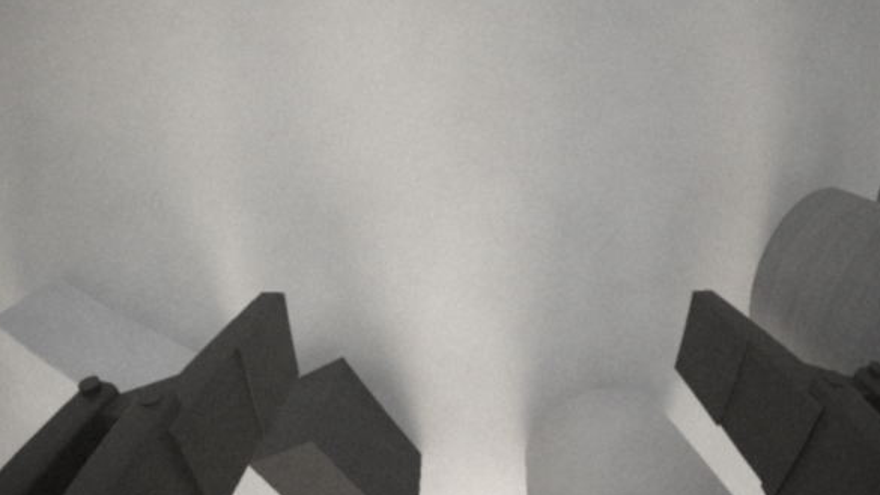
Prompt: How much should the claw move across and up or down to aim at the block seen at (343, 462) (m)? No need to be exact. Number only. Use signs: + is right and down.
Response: -0.04, 0.04

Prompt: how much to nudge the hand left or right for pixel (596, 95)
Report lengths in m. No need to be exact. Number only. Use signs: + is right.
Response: 0.03

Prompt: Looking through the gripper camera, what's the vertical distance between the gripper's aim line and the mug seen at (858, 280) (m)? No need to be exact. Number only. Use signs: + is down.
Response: -0.02

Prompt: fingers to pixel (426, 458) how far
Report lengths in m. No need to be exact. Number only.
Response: 0.08

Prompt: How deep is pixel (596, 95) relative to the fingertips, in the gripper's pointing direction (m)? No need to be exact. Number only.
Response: 0.03

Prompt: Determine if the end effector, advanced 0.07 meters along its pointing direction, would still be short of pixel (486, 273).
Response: No.

